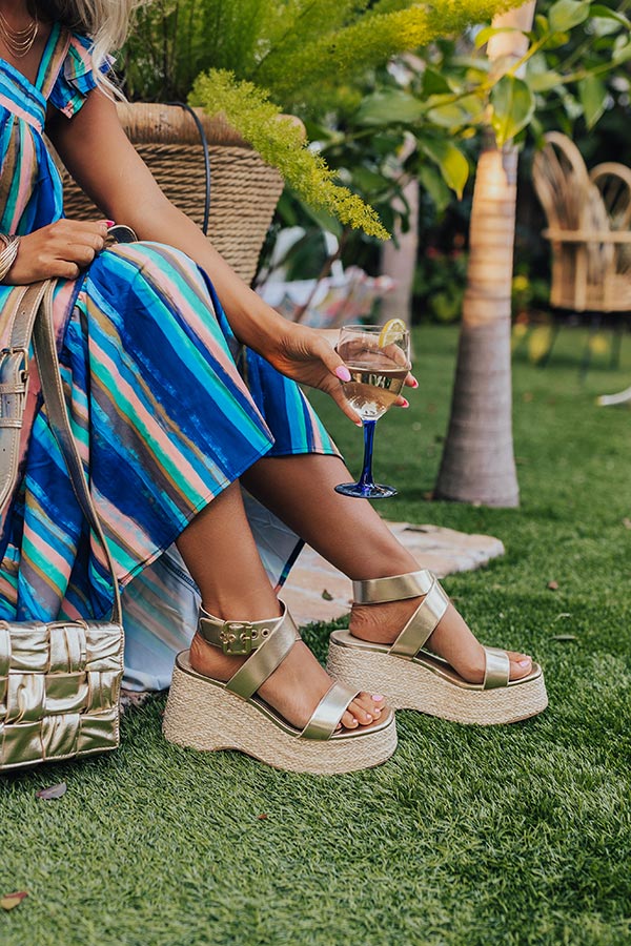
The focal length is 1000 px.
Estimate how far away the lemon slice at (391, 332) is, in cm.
131.2
